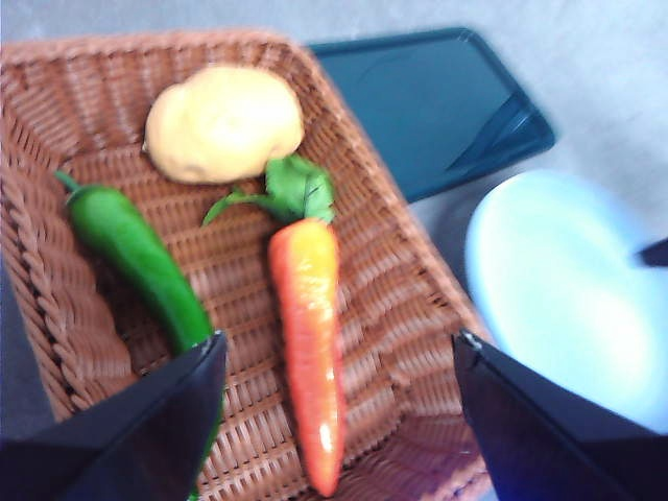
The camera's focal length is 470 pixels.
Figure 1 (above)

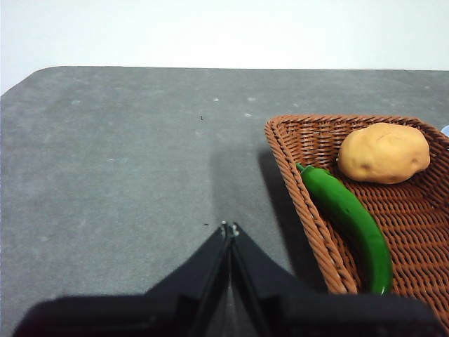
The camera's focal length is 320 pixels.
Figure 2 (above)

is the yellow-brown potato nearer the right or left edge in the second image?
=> Right.
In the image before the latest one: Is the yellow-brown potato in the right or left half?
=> Left.
